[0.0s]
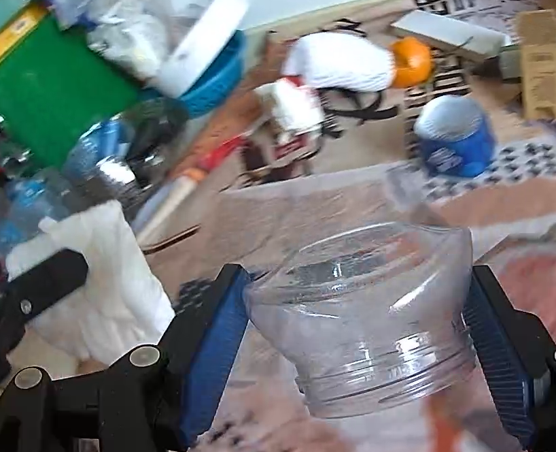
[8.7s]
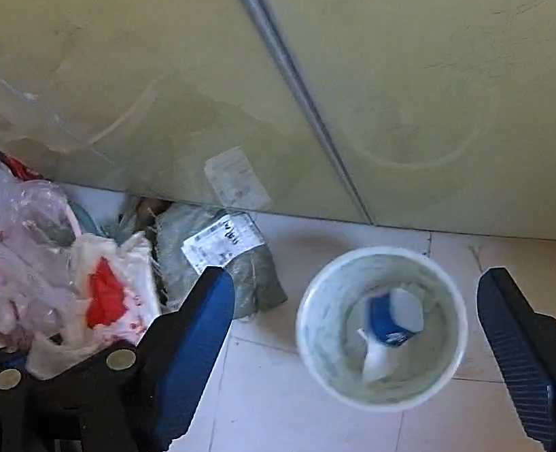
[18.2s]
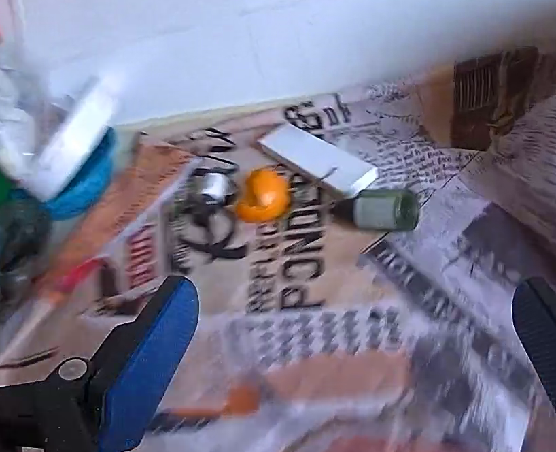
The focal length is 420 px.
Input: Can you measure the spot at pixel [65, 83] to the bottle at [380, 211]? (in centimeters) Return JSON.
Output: {"value_cm": 50.0}
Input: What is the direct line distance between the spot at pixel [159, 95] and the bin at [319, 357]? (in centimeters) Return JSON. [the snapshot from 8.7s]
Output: {"value_cm": 32.1}
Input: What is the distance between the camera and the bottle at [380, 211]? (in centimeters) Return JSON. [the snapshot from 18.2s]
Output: {"value_cm": 36.5}
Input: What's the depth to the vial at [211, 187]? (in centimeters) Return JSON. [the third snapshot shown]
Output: {"value_cm": 47.2}
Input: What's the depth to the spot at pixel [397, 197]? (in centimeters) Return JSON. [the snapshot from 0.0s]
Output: {"value_cm": 34.2}
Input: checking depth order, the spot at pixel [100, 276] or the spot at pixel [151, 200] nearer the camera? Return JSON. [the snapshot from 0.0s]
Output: {"value": "spot at pixel [100, 276]"}
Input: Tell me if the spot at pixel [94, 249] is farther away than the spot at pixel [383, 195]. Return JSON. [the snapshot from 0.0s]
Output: {"value": false}
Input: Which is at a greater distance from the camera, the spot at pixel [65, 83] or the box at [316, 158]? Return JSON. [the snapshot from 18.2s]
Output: {"value": "spot at pixel [65, 83]"}
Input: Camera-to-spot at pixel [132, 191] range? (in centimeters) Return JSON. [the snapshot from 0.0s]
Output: {"value_cm": 46.1}
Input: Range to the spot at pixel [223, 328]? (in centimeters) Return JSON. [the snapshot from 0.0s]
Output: {"value_cm": 10.1}
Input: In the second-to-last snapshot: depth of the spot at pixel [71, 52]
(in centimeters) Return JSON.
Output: {"value_cm": 27.3}
